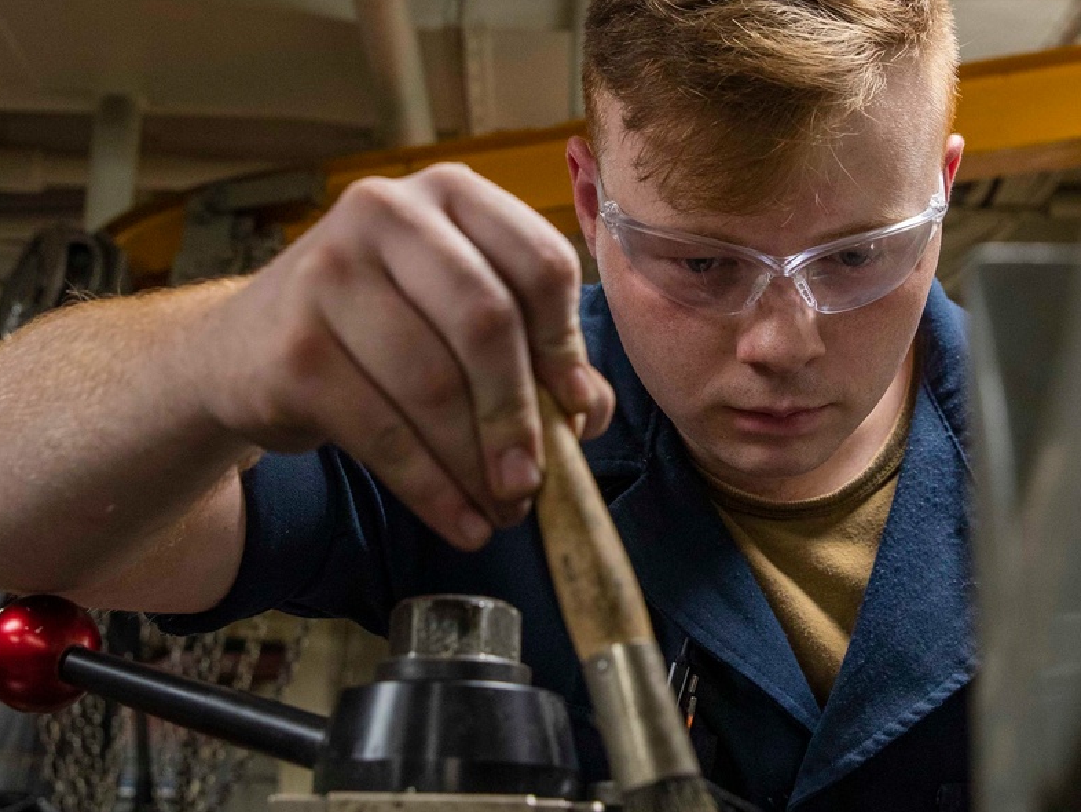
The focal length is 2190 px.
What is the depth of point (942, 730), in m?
0.990
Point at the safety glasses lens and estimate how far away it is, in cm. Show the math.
Location: (691, 270)
Edges: (614, 236), (752, 291)
Span in pixels = sqrt((752 - 614)^2 + (291 - 236)^2) = 149 px
Actual span: about 6.7 cm
Distance from the camera = focal length * actual span / span in pixels = 2190 * 6.7 / 149 = 98.5 cm
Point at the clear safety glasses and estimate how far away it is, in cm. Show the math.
Location: (754, 270)
Edges: (623, 255), (916, 262)
Span in pixels = sqrt((916 - 623)^2 + (262 - 255)^2) = 293 px
Actual span: about 13.0 cm
Distance from the camera = focal length * actual span / span in pixels = 2190 * 13.0 / 293 = 97.2 cm
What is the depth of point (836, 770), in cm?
95.4
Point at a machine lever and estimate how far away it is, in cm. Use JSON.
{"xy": [79, 665], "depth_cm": 77.0}
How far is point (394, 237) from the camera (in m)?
0.707
